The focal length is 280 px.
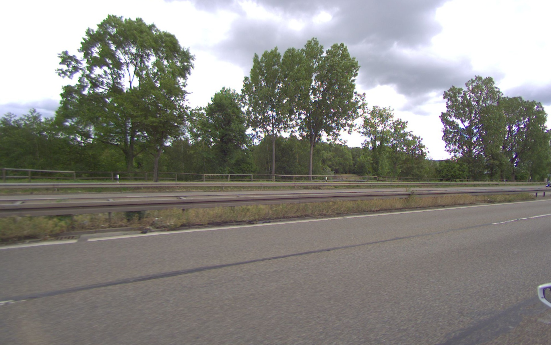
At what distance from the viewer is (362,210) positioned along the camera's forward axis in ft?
38.4

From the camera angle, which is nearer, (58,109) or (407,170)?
(58,109)

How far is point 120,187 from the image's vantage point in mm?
21607

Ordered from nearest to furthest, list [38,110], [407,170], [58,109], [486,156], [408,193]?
[408,193] → [58,109] → [38,110] → [407,170] → [486,156]

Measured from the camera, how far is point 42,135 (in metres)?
26.3

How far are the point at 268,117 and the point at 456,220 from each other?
2826 centimetres

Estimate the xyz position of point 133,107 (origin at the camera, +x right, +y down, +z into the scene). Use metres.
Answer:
(-10.65, -4.74, 20.94)

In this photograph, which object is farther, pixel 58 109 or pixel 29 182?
pixel 58 109

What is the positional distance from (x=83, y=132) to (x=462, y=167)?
70.4 metres

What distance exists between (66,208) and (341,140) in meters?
36.2

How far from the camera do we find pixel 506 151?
79.3 m

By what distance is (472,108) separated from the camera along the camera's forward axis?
62808 millimetres

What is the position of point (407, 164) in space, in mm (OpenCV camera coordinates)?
(26395, -2012, 57551)

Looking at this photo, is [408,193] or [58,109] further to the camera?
[58,109]

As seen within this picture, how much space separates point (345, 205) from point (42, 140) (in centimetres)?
2954

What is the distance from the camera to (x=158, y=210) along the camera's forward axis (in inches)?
342

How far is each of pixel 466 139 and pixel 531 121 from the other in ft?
103

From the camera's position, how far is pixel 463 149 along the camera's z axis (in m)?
70.0

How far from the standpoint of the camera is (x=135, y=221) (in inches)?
304

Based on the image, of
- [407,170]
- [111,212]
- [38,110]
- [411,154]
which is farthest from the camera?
[407,170]

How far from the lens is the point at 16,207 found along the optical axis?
21.8ft

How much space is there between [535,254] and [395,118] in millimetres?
49333

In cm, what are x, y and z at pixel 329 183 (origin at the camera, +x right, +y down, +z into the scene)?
(623, 107, 3386)
